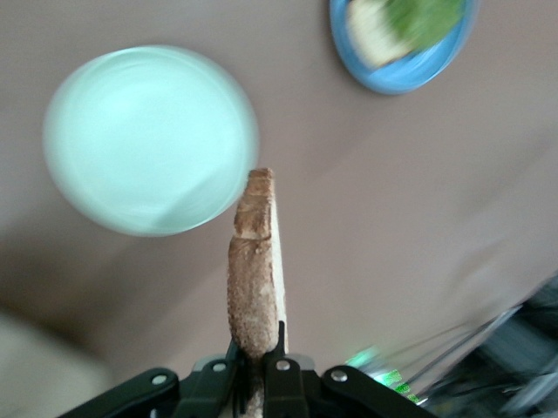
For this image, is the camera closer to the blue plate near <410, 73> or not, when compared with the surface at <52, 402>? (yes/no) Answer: no
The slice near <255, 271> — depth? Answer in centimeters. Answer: 12.7 centimeters or so.
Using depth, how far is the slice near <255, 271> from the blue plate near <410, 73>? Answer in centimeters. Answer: roughly 42.2 centimeters
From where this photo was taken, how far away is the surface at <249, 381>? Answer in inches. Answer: 5.0 inches.
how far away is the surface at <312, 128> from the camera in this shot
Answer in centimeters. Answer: Roughly 44.0 centimeters from the viewpoint.
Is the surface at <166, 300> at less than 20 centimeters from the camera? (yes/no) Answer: no
